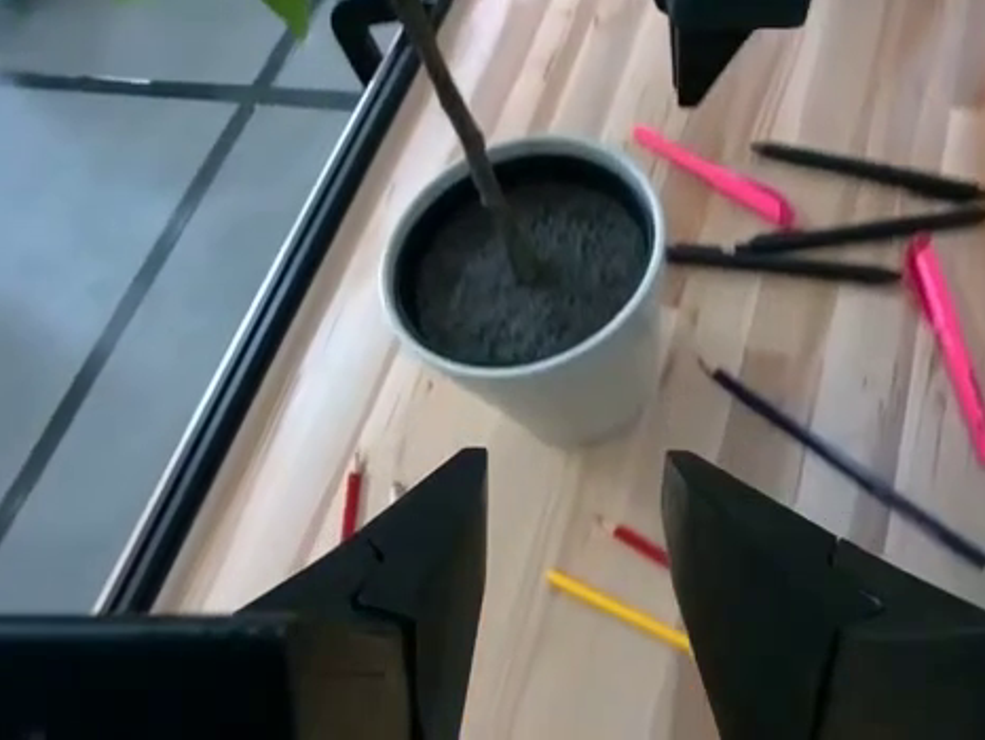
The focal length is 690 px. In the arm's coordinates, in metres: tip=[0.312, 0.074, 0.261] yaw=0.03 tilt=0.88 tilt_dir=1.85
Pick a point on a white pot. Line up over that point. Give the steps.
White pot: pixel (573, 394)
Going straight down, the gripper lands at: (705, 653)
Gap right in the image ≈ -0.041 m
Gap up in the image ≈ 0.102 m
Image right, in the arm's axes = (cos(yaw), sin(yaw)) = (cos(0.03), sin(0.03)) = (1.000, 0.030)
Image up, in the arm's axes = (-sin(yaw), cos(yaw)) = (-0.030, 1.000)
Move = gap right × image right + gap up × image up = -0.041 × (1.000, 0.030) + 0.102 × (-0.030, 1.000) = (-0.044, 0.101) m
Goal = tip + move = (0.312, 0.074) + (-0.044, 0.101) = (0.268, 0.175) m
Distance to move = √((-0.044)² + 0.101²) = 0.110 m
Lined up to begin with (within 0.02 m)? 0.110 ≥ 0.02, so no
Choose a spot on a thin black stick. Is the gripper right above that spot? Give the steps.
Thin black stick: pixel (884, 493)
Going straight down, the gripper lands at: (705, 653)
Gap right in the image ≈ 0.098 m
Gap up in the image ≈ 0.073 m
Image right, in the arm's axes = (cos(yaw), sin(yaw)) = (cos(0.03), sin(0.03)) = (1.000, 0.030)
Image up, in the arm's axes = (-sin(yaw), cos(yaw)) = (-0.030, 1.000)
Move = gap right × image right + gap up × image up = 0.098 × (1.000, 0.030) + 0.073 × (-0.030, 1.000) = (0.096, 0.076) m
Goal = tip + move = (0.312, 0.074) + (0.096, 0.076) = (0.408, 0.150) m
Distance to move = √(0.096² + 0.076²) = 0.122 m
Lined up (within 0.02 m)? 0.122 ≥ 0.02, so no
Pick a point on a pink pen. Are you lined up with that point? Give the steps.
Pink pen: pixel (757, 197)
Going straight down, the gripper lands at: (705, 653)
Gap right in the image ≈ 0.066 m
Gap up in the image ≈ 0.269 m
Image right, in the arm's axes = (cos(yaw), sin(yaw)) = (cos(0.03), sin(0.03)) = (1.000, 0.030)
Image up, in the arm's axes = (-sin(yaw), cos(yaw)) = (-0.030, 1.000)
Move = gap right × image right + gap up × image up = 0.066 × (1.000, 0.030) + 0.269 × (-0.030, 1.000) = (0.058, 0.271) m
Goal = tip + move = (0.312, 0.074) + (0.058, 0.271) = (0.370, 0.345) m
Distance to move = √(0.058² + 0.271²) = 0.277 m
Lined up (within 0.02 m)? 0.277 ≥ 0.02, so no
